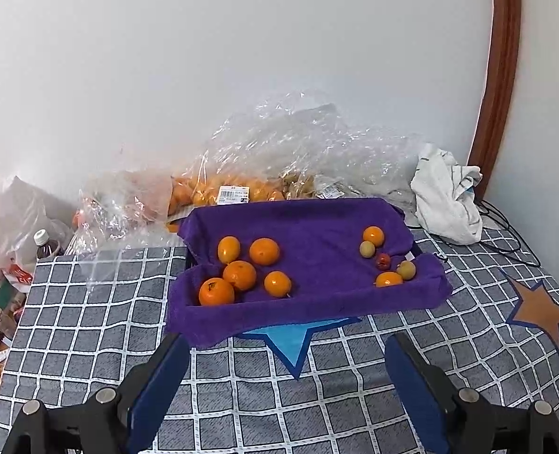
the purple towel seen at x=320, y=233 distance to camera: 18 inches.
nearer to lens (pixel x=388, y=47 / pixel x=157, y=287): Pixel x=157, y=287.
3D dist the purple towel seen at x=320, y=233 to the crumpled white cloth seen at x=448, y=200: 9 inches.
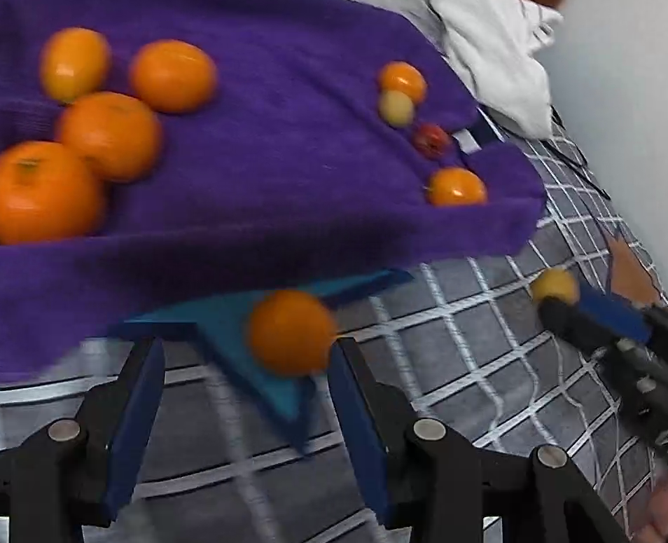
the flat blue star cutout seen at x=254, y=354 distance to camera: 6 inches.
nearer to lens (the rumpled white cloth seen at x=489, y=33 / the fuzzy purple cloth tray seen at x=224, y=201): The fuzzy purple cloth tray.
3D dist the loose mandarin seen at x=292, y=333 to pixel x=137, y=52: 7 inches.
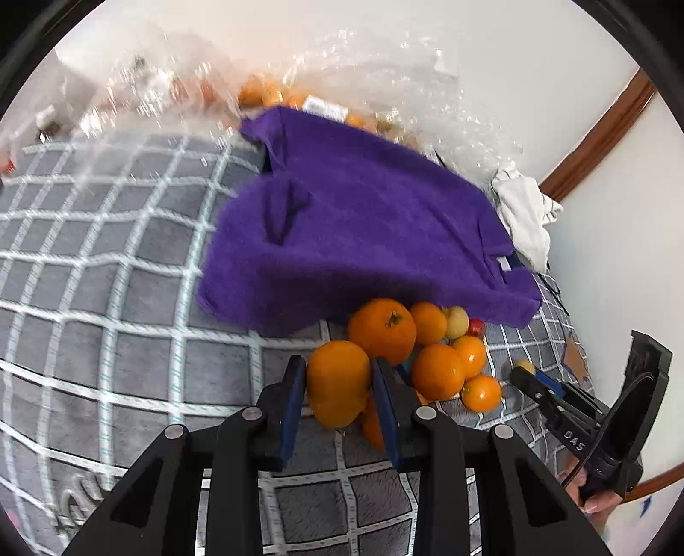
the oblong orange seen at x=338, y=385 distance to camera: 4 inches.
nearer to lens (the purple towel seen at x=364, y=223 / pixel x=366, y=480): Pixel x=366, y=480.
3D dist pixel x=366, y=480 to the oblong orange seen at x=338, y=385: 3 inches.
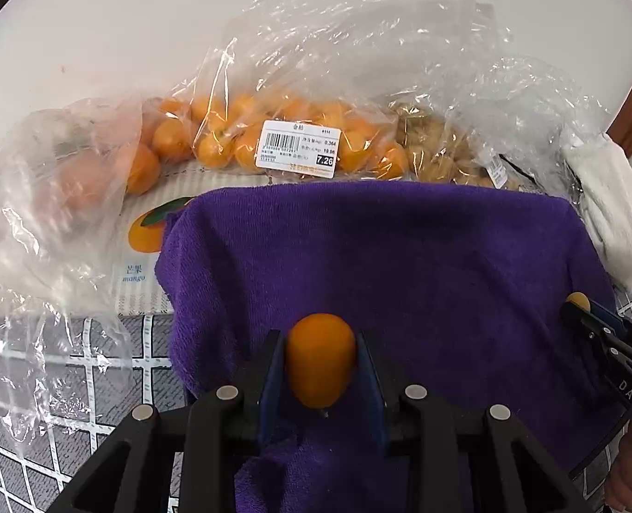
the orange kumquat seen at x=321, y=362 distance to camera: 4 inches.
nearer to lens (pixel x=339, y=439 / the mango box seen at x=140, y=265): Pixel x=339, y=439.
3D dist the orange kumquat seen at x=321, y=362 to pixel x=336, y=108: 8 inches.
